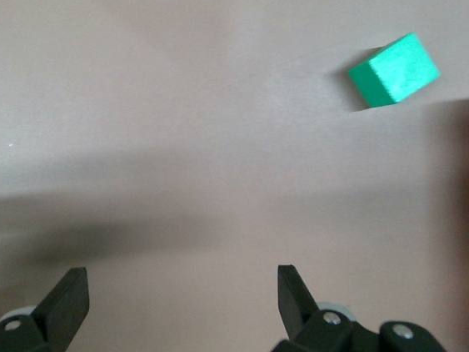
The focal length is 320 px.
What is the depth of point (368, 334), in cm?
10.3
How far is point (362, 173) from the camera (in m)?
0.35
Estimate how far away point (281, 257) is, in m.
0.36
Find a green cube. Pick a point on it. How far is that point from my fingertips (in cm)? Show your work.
Where the fingertips would meet: at (183, 270), depth ≈ 16.4 cm
Green cube: at (401, 68), depth ≈ 29.8 cm
Forward = object depth - fingertip depth = 29.8 - 16.4 = 13.4 cm
Right of the fingertips ≈ 19.4 cm
Down from the fingertips ≈ -13.8 cm
Total distance = sqrt(forward^2 + right^2 + down^2) = sqrt(13.4^2 + 19.4^2 + (-13.8)^2) = 27.3 cm
